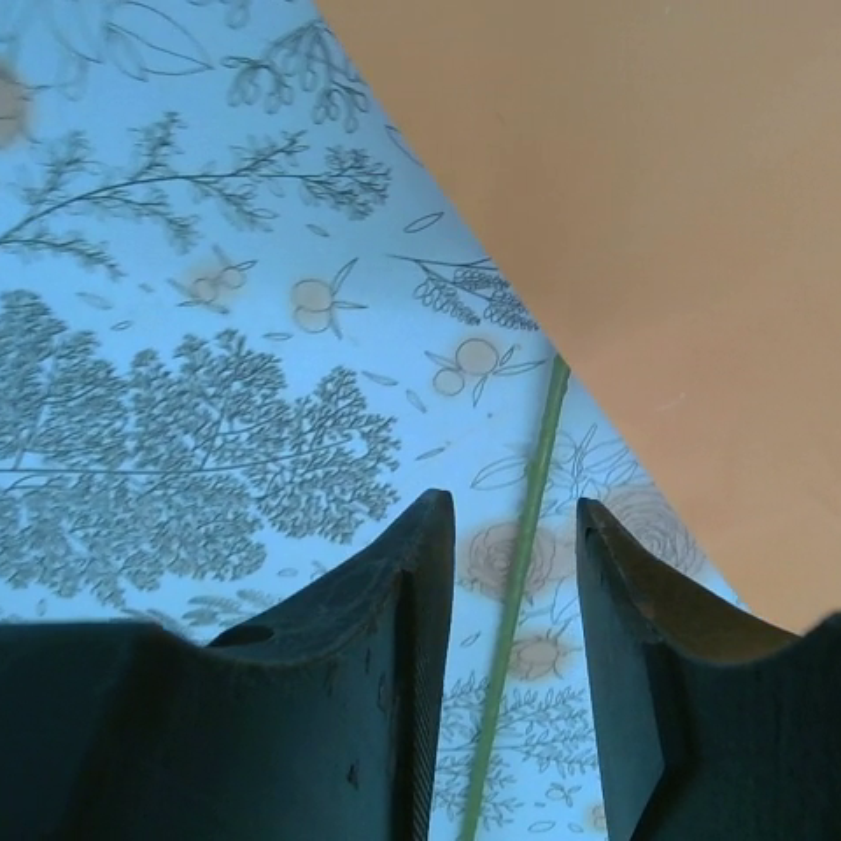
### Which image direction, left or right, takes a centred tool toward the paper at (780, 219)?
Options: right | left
right

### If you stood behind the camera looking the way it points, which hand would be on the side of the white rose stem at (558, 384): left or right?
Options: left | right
right

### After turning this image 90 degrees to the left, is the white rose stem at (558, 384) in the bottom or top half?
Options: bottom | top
top

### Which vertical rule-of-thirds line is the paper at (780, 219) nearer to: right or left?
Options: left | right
right

